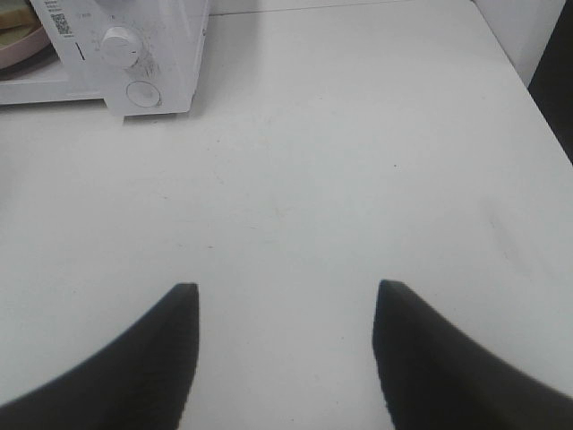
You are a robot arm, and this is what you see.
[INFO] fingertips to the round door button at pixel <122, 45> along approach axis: 36.0 centimeters
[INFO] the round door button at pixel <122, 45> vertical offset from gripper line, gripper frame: 5.5 centimeters up
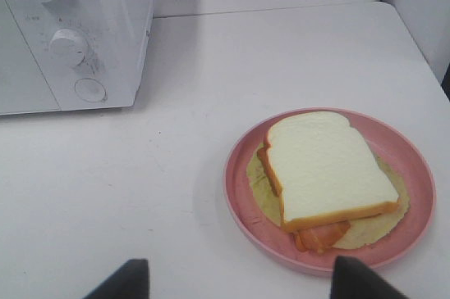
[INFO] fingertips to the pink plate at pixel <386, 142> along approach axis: 33.6 centimeters
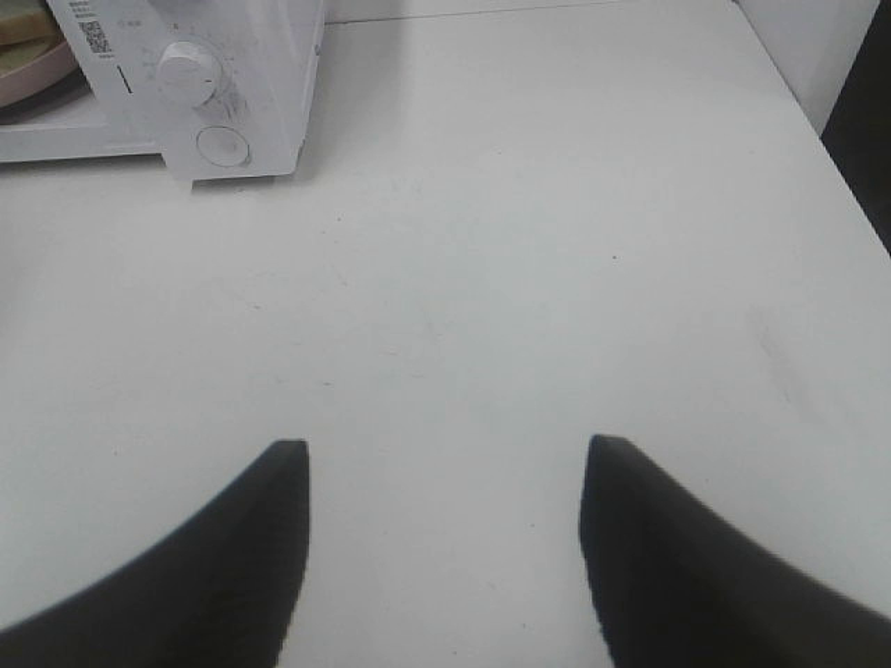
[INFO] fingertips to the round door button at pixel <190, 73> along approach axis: 36.1 centimeters
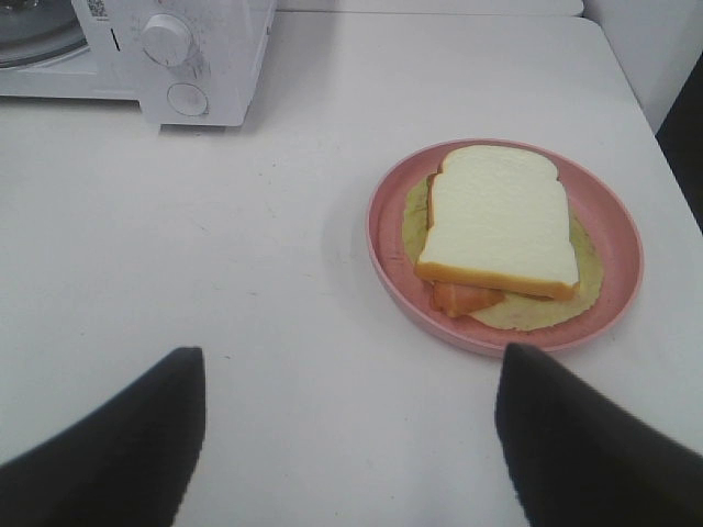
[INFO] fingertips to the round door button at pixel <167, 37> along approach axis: 36.5 centimeters
